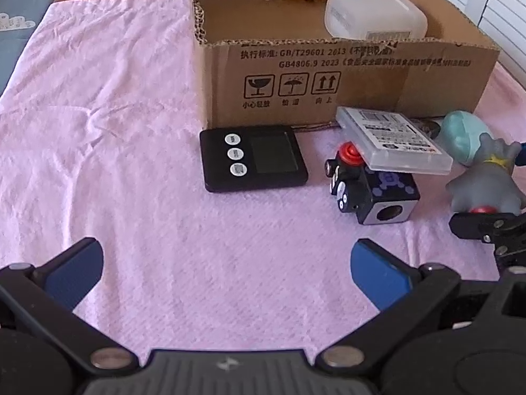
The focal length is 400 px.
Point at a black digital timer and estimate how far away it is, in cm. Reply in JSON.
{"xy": [238, 157], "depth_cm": 26.4}
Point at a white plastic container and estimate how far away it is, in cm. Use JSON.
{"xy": [368, 16], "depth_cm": 32.6}
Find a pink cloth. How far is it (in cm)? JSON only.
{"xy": [89, 145], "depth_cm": 27.7}
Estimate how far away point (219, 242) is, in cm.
22.8
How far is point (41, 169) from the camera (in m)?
0.26
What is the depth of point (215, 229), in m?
0.23
